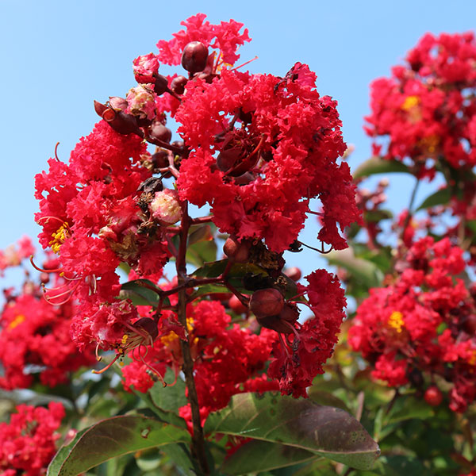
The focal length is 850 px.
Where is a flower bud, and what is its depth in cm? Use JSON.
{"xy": [122, 122], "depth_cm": 23.9}
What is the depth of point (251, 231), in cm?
22.4
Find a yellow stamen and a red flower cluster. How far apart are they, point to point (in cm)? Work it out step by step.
Yellow stamen: at (59, 237), depth ~ 24.7 cm
Red flower cluster: at (216, 170), depth ~ 22.9 cm
Difference in the image plane ~ 5.0 cm
Depth difference = 24.7 - 22.9 = 1.8 cm
Total distance = sqrt(difference in the image plane**2 + depth difference**2) = sqrt(5.0**2 + 1.8**2) = 5.3 cm
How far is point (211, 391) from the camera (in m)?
0.281
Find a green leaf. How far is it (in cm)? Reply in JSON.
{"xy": [297, 428], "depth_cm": 25.6}
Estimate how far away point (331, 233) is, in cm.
24.5
